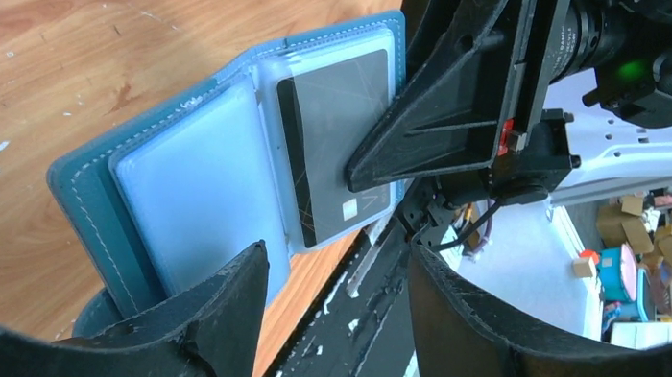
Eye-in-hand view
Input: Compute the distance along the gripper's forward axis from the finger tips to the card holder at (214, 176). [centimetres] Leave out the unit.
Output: 0.8
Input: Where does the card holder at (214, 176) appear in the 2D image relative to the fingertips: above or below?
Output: above
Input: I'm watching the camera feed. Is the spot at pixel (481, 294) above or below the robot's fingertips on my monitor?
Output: below
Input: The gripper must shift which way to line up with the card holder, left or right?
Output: left
